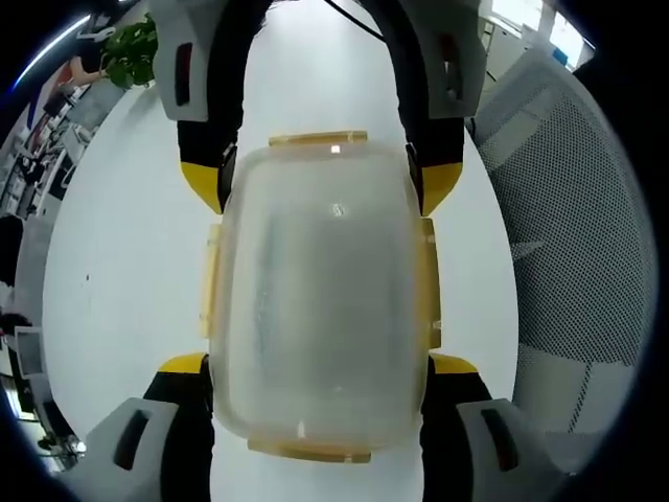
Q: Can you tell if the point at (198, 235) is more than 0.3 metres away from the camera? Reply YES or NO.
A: NO
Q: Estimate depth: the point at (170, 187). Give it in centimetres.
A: Roughly 22.3 centimetres from the viewpoint.
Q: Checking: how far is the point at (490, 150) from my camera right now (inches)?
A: Somewhere near 7.8 inches.
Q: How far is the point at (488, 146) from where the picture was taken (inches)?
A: Around 7.8 inches.
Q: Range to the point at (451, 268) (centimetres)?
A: It's roughly 16.3 centimetres from the lens.
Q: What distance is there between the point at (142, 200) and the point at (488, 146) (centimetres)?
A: I'd say 47.1 centimetres.
